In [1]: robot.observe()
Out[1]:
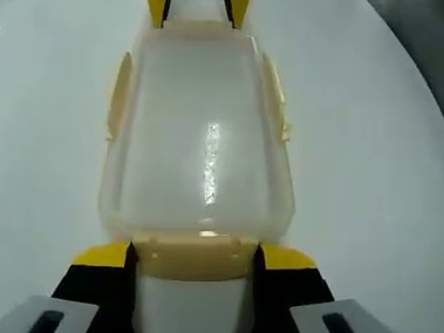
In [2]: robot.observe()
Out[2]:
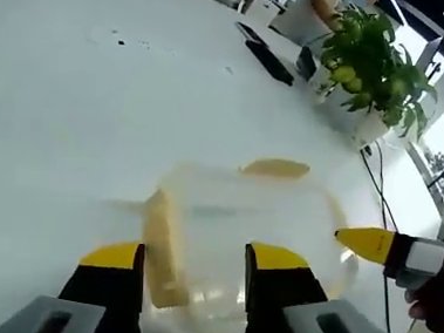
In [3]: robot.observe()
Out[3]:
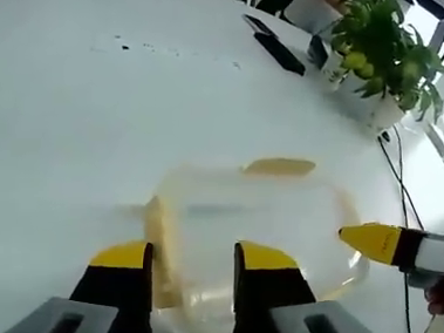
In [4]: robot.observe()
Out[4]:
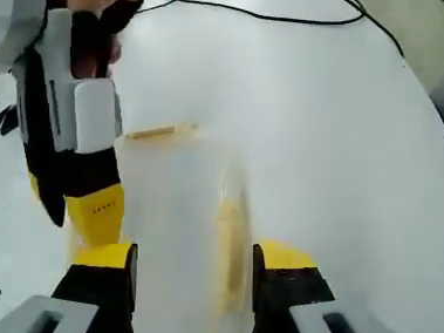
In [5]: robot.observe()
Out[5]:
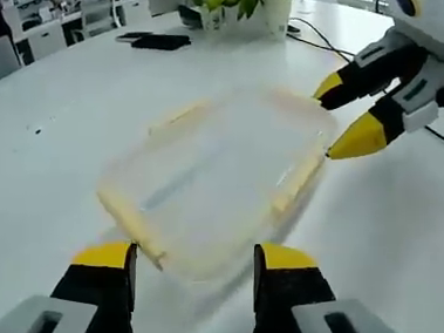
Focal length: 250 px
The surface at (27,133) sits 12.0 in from the camera.
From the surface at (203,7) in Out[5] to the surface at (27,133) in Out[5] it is 22.4 in.
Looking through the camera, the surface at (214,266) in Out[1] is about 4.6 in away.
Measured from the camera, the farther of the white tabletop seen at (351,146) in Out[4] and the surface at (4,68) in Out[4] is the white tabletop seen at (351,146) in Out[4].
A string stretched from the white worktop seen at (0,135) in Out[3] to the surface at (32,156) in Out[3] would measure 1.7 in.
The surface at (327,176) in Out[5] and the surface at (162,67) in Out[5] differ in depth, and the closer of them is the surface at (327,176) in Out[5].
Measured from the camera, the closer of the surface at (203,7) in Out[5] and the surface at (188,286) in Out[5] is the surface at (188,286) in Out[5].
